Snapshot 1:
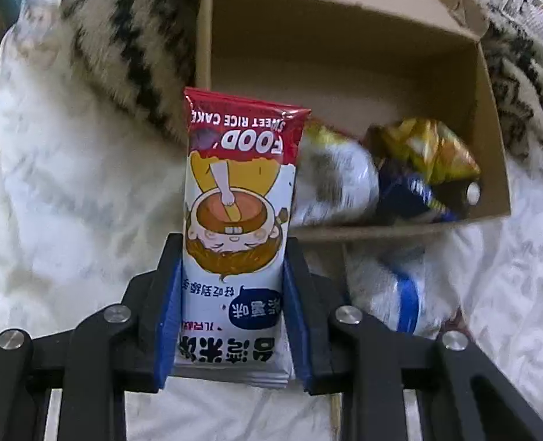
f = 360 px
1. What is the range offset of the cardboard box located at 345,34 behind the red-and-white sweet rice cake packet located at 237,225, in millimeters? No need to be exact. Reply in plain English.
Approximately 188 millimetres.
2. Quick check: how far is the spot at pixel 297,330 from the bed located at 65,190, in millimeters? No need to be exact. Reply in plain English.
About 272 millimetres.
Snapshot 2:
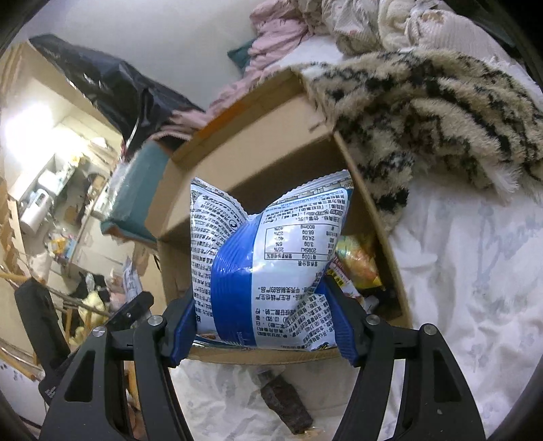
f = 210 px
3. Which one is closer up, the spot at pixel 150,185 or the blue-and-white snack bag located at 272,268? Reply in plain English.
Looks like the blue-and-white snack bag located at 272,268.
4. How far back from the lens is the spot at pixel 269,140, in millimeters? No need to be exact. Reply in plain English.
229 millimetres.
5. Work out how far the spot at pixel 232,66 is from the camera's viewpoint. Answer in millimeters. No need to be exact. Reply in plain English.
The spot at pixel 232,66 sits about 1150 millimetres away.
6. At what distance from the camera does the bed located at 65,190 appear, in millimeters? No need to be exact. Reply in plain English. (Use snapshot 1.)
Roughly 279 millimetres from the viewpoint.
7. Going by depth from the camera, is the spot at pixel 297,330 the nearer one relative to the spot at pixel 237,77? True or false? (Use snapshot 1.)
True.
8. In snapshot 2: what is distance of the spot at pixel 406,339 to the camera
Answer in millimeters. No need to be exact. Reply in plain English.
Estimated at 60 millimetres.
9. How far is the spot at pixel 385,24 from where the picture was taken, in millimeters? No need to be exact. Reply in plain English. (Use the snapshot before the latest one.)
Approximately 275 millimetres.
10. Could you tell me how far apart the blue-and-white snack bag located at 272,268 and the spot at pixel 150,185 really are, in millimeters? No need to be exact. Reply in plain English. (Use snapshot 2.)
approx 700 millimetres
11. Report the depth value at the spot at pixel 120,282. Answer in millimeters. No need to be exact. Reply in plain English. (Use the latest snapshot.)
1887 millimetres, roughly.
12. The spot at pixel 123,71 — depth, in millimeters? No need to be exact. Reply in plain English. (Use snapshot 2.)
Depth: 587 millimetres.
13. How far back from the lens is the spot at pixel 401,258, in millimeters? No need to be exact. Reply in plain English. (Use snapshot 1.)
Maybe 306 millimetres.
